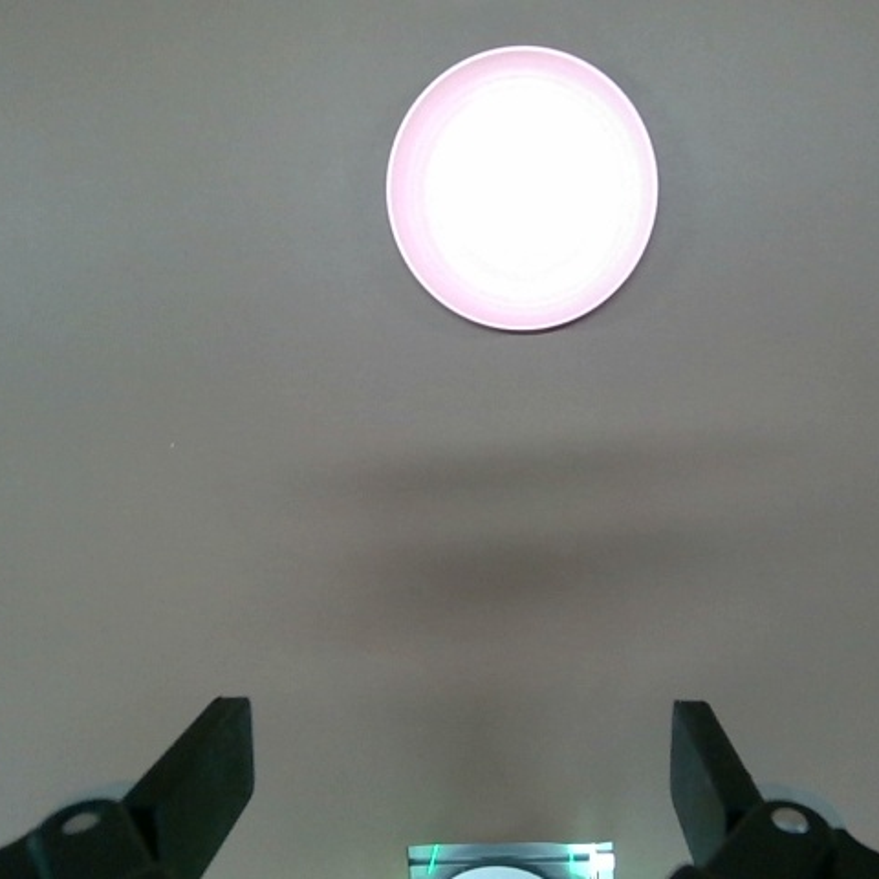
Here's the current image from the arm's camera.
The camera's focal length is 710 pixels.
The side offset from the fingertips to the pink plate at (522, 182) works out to two centimetres to the right.
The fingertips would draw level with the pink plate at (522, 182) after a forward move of thirty-nine centimetres.
